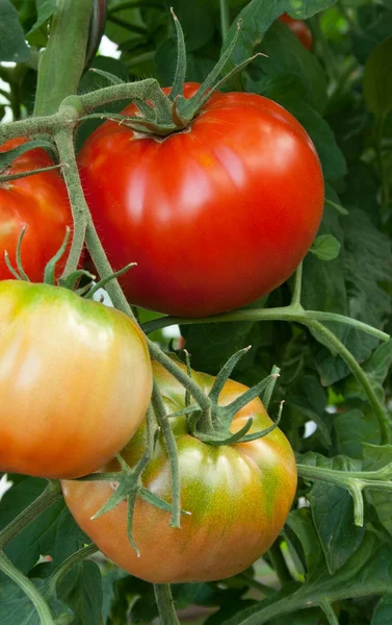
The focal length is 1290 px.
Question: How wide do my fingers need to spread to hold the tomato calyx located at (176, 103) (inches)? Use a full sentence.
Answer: The true width of the tomato calyx located at (176, 103) is 2 in.

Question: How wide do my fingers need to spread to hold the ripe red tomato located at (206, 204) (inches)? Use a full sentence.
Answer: The true width of the ripe red tomato located at (206, 204) is 3 in.

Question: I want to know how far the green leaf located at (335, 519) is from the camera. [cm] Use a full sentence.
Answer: The depth of the green leaf located at (335, 519) is 55 cm.

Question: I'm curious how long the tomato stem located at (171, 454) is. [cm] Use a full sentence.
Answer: The true length of the tomato stem located at (171, 454), not its pixel size, is 5 cm.

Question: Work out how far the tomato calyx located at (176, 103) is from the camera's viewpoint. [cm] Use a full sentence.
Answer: The estimated depth of the tomato calyx located at (176, 103) from the camera is 49 cm.

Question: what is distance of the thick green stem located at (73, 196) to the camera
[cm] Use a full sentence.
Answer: Looking through the camera, the thick green stem located at (73, 196) is about 44 cm away.

